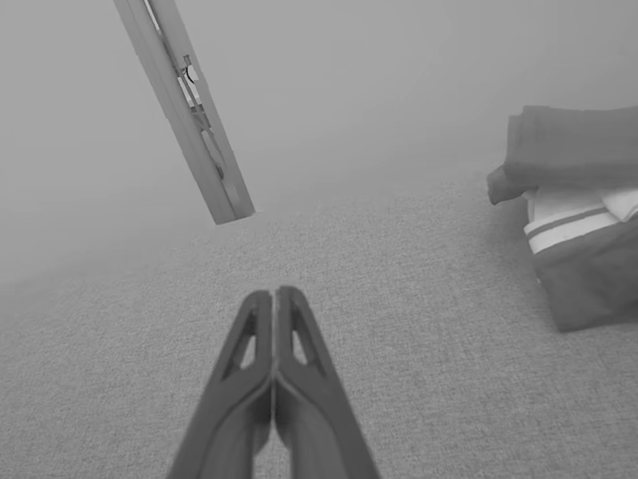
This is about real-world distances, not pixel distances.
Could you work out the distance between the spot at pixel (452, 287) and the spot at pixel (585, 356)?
78 millimeters.

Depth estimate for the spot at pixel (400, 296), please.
297 millimeters.

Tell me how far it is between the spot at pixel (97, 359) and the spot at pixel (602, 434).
294 millimeters.

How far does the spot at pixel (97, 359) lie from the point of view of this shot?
328 millimeters.

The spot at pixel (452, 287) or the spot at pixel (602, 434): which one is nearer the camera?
The spot at pixel (602, 434).

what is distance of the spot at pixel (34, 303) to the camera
450 millimeters.

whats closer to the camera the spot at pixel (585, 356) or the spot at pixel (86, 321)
The spot at pixel (585, 356).

